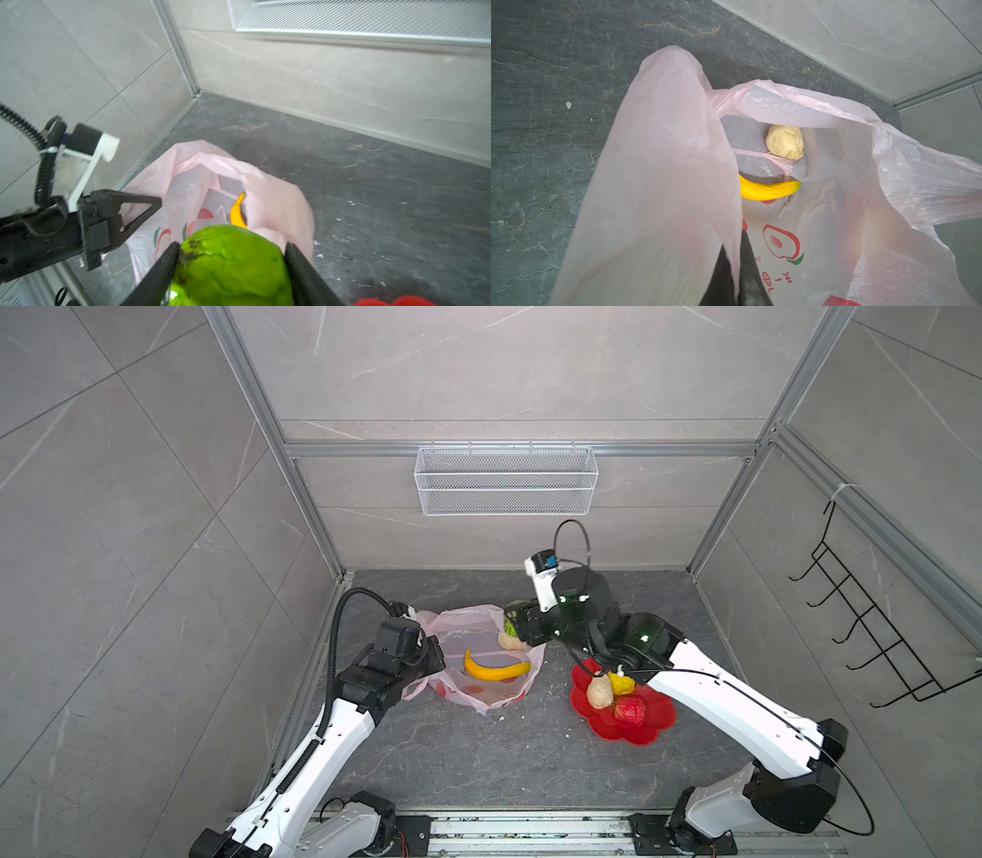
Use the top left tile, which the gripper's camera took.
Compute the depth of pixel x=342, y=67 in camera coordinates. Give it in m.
0.442 m
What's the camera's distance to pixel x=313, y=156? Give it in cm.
50.3 cm
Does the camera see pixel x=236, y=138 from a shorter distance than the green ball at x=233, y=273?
No
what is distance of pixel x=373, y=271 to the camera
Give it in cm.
34.3 cm
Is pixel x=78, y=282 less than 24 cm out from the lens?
No
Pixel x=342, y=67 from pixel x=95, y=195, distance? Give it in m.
0.566 m
